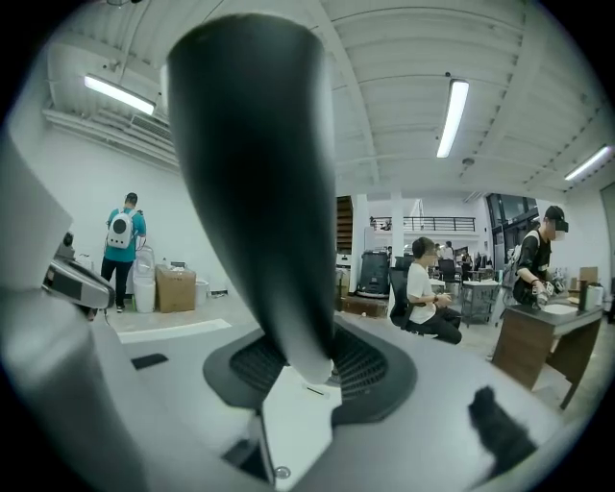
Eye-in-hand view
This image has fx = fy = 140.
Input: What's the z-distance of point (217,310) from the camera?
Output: 222.7 cm.
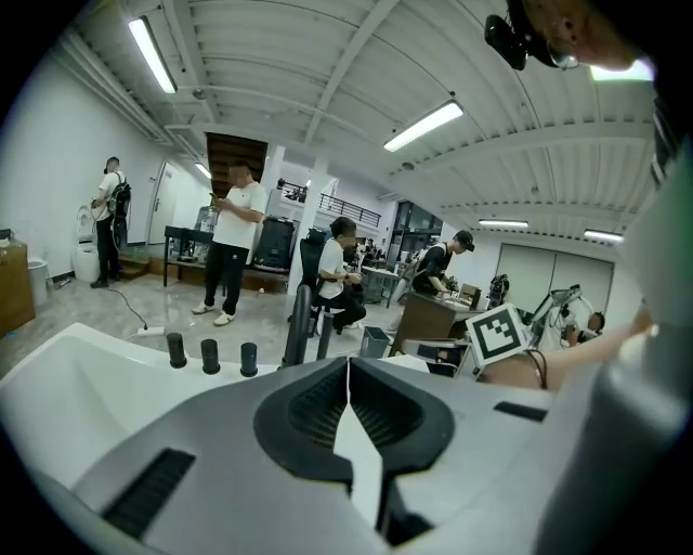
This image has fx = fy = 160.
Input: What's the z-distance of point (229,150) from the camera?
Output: 240.9 cm.
